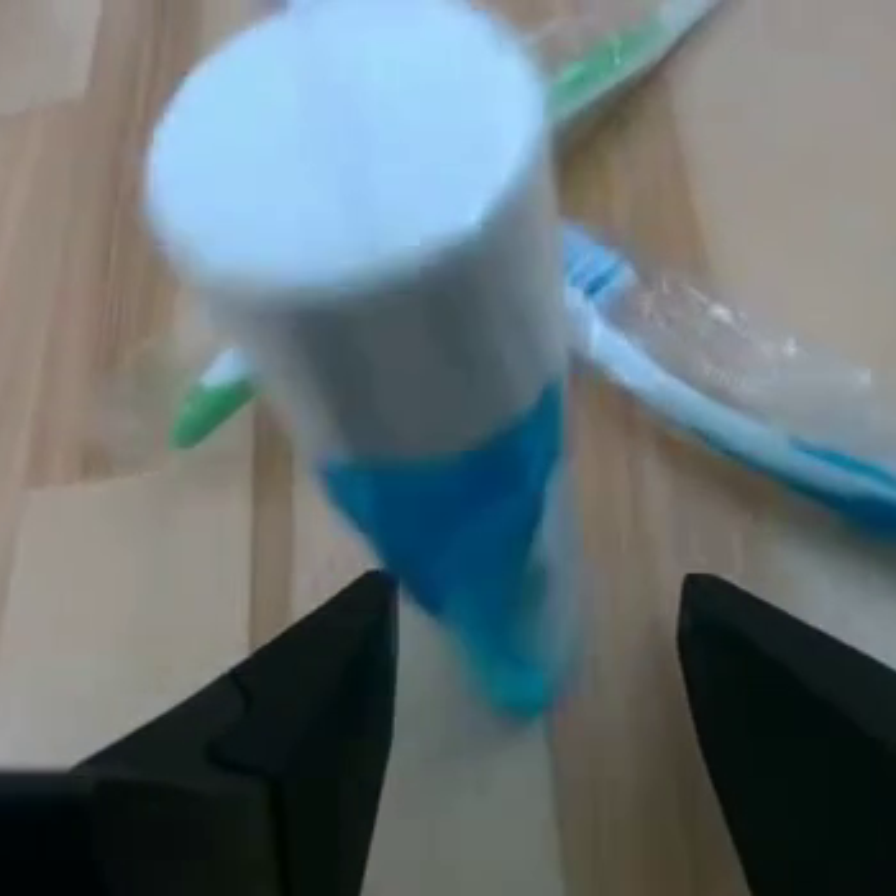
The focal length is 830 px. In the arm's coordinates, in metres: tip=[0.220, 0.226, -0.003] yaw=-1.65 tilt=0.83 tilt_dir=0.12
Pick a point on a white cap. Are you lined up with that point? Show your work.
White cap: pixel (387, 408)
Going straight down, the gripper lands at: (545, 607)
Gap right in the picture ≈ -0.003 m
Gap up in the picture ≈ -0.006 m (measured parallel to the ground, though from here the point appears above the landing spot)
Picture right, in the arm's axes = (cos(yaw), sin(yaw)) = (cos(-1.65), sin(-1.65)) = (-0.079, -0.997)
Picture up, in the arm's axes = (-sin(yaw), cos(yaw)) = (0.997, -0.079)
Move = gap right · picture right + gap up · picture up = -0.003 · (-0.079, -0.997) + (-0.006) · (0.997, -0.079) = (-0.006, 0.003) m
Goal = tip + move = (0.220, 0.226) + (-0.006, 0.003) = (0.214, 0.229) m
Distance to move = √((-0.006)² + 0.003²) = 0.007 m
Lined up (within 0.02 m)? 0.007 < 0.02, so yes
